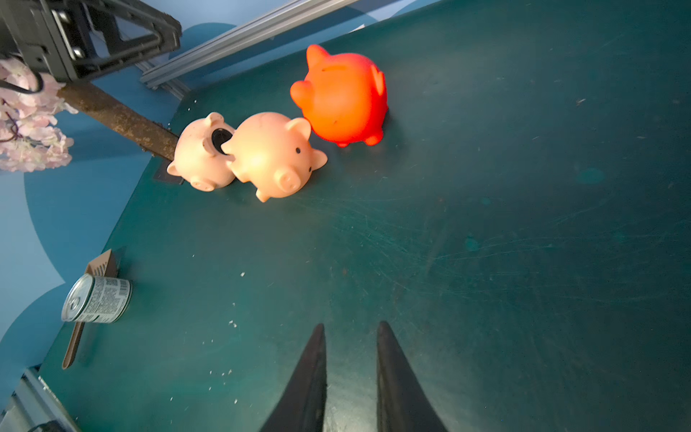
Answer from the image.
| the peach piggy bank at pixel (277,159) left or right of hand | Left. |
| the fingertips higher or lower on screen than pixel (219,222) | Lower. |
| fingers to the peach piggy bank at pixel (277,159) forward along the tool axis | 23.6 cm. |
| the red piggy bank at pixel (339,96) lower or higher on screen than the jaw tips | Higher. |
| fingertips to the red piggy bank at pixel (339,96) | 26.4 cm. |
